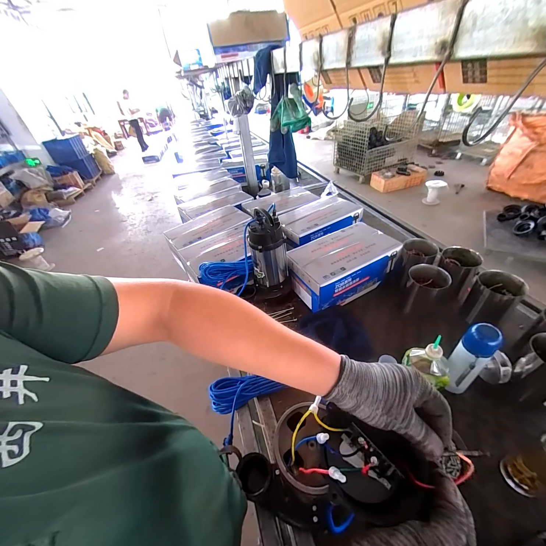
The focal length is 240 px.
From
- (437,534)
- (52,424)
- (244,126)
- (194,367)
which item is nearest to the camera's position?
(52,424)

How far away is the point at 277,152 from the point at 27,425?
1024 millimetres

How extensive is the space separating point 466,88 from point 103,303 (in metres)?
0.57

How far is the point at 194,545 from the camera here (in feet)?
0.83

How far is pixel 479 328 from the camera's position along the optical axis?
55.9cm

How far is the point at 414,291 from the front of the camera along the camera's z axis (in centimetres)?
86.0

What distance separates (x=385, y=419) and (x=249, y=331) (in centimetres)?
18.6

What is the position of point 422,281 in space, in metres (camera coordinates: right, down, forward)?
(0.526, 0.029, 0.856)

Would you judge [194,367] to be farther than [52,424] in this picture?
Yes

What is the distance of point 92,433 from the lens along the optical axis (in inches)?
8.62

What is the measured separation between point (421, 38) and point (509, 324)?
91.9 centimetres

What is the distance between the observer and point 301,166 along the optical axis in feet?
6.99

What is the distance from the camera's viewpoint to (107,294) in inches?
11.08

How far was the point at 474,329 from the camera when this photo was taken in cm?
56.5

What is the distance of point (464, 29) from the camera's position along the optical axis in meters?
0.27

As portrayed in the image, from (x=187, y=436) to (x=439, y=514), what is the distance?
0.31 m

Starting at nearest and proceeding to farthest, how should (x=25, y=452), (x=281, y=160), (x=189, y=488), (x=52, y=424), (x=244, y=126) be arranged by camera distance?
(x=25, y=452) < (x=52, y=424) < (x=189, y=488) < (x=281, y=160) < (x=244, y=126)

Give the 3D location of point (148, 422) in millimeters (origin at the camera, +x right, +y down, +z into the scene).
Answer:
(-154, 185, 301)

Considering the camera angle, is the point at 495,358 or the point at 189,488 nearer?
the point at 189,488

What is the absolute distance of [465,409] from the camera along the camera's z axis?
25.50 inches

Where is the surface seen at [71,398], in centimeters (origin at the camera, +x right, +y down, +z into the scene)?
(-18.1, 11.3, 21.8)

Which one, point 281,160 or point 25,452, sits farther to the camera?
point 281,160

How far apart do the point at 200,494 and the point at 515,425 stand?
2.465ft
